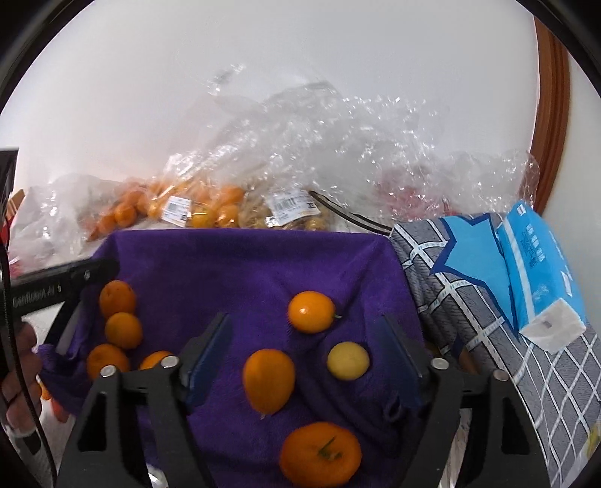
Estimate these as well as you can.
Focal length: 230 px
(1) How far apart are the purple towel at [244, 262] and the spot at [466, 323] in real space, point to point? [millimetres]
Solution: It comes to 199 millimetres.
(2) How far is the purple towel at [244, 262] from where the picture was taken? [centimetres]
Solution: Maybe 22.3 centimetres.
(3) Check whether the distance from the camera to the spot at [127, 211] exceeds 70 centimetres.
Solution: No.
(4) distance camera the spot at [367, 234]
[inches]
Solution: 8.2 inches.
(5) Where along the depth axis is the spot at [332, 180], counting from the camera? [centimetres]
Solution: Somewhere near 27.1 centimetres.
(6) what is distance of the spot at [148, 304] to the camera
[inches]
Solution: Somewhere near 7.3 inches.
